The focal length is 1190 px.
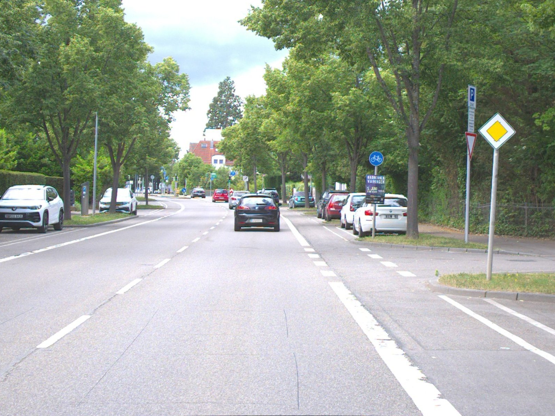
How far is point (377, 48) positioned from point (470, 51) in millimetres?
2835

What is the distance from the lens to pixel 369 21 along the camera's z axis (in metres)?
32.9

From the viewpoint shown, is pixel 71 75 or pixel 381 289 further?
pixel 71 75

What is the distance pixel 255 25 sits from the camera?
33569 millimetres

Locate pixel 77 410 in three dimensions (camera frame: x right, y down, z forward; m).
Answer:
(-1.38, 1.39, 8.23)

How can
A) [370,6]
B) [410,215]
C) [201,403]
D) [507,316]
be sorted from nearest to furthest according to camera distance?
1. [201,403]
2. [507,316]
3. [370,6]
4. [410,215]

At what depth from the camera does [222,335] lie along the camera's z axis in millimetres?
12516

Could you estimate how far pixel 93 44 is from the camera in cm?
4564

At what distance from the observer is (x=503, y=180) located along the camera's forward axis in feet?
135

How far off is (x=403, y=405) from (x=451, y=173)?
41.0 meters

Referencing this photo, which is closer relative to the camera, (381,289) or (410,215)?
(381,289)

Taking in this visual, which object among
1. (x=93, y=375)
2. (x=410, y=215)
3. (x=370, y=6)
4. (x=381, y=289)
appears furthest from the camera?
(x=410, y=215)

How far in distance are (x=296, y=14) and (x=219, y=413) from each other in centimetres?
2519

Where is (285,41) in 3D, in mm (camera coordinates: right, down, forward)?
(249, -4812, 34425)

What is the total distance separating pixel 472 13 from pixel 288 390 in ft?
89.7

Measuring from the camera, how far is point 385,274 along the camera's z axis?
22.4 metres

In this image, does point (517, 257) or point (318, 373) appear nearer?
point (318, 373)

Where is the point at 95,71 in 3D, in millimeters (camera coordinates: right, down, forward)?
(-7581, -5673, 49583)

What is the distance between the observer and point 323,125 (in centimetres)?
5309

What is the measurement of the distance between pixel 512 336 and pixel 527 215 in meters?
25.4

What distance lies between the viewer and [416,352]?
11.4 m

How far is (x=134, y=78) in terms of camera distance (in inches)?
1871

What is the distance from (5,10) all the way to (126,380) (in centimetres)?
1868
